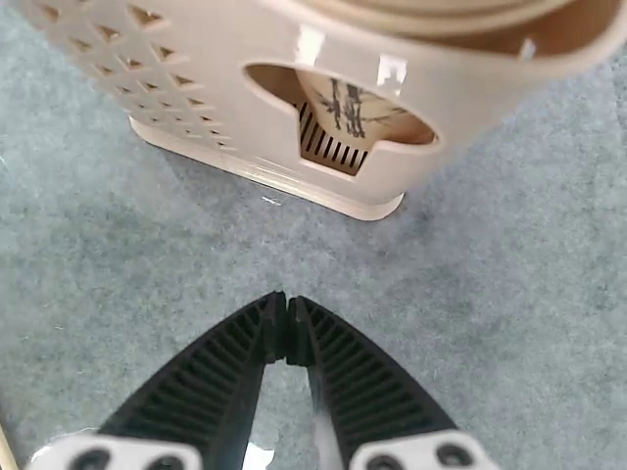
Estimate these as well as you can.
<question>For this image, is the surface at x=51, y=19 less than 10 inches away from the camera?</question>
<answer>yes</answer>
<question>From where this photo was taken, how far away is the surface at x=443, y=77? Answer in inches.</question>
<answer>3.1 inches or so.</answer>
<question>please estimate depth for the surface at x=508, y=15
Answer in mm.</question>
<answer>Depth: 71 millimeters.</answer>
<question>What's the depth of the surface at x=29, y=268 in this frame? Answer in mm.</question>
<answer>214 millimeters or so.</answer>
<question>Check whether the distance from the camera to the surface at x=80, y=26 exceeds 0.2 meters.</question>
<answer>no</answer>
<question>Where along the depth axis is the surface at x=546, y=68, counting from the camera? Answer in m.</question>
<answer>I'd estimate 0.068 meters.</answer>
